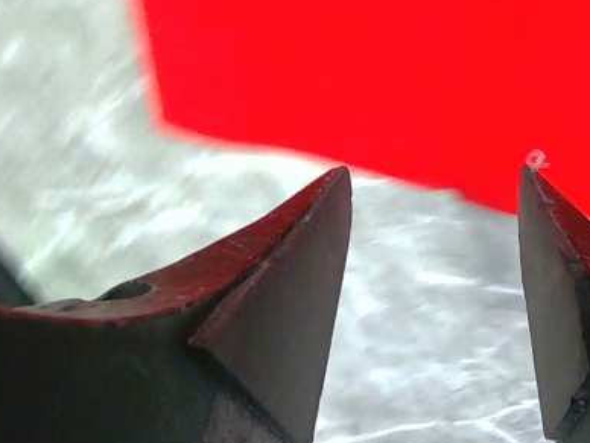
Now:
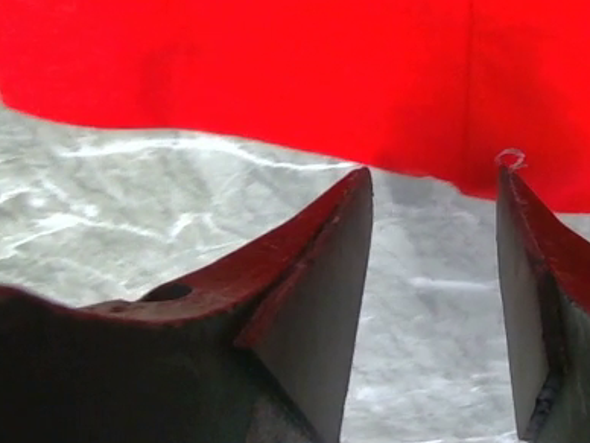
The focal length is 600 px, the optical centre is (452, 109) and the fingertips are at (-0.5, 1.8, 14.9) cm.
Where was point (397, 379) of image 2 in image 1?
[402, 363]
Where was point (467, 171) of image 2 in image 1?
[474, 185]
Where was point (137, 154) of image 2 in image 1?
[239, 166]
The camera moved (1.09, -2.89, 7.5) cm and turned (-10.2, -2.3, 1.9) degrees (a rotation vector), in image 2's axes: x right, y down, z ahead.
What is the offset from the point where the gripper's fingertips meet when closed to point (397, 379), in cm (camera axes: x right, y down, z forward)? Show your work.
In image 1: (402, 363)
Lens distortion: small
With the camera's turn undone = (402, 363) rotated by (10.2, 2.3, -1.9) degrees = (435, 245)
Disparity in y = 245 - 379 = -134 px
Pixels from centre = 245 - 109 = 136 px
Depth = (focal length * move down - pixels from centre * move ahead) / disparity = (600 * (-2.89) - 136 * 7.5) / (-134) = (-1734 - 1020) / (-134) = -2754 / (-134) = 20.6 cm
Right of the camera = (x - centre x) * depth / focal length = (397 - 452) * 20.6 / 600 = -1.9 cm
Down from the camera = (y - centre y) * depth / focal length = (379 - 109) * 20.6 / 600 = 9.3 cm
Offset = (right, down, depth) - fingertips = (-1.9, 9.3, 20.6) - (-0.5, 1.8, 14.9) = (-1.4, 7.5, 5.7) cm
Between the fingers? no
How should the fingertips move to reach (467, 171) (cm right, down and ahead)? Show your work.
In image 1: (474, 185)
Lens distortion: small
With the camera's turn undone = (474, 185) rotated by (10.2, 2.3, -1.9) degrees = (499, 77)
Disparity in y = 77 - 171 = -94 px
Pixels from centre = 77 - 109 = -32 px
Depth = (focal length * move down - pixels from centre * move ahead) / disparity = (600 * (-2.89) - (-32) * 7.5) / (-94) = (-1734 - (-240)) / (-94) = -1494 / (-94) = 15.9 cm
Right of the camera = (x - centre x) * depth / focal length = (467 - 452) * 15.9 / 600 = 0.4 cm
Down from the camera = (y - centre y) * depth / focal length = (171 - 109) * 15.9 / 600 = 1.6 cm
Offset = (right, down, depth) - fingertips = (0.4, 1.6, 15.9) - (-0.5, 1.8, 14.9) = (0.9, -0.2, 1.0) cm
Between the fingers? maybe
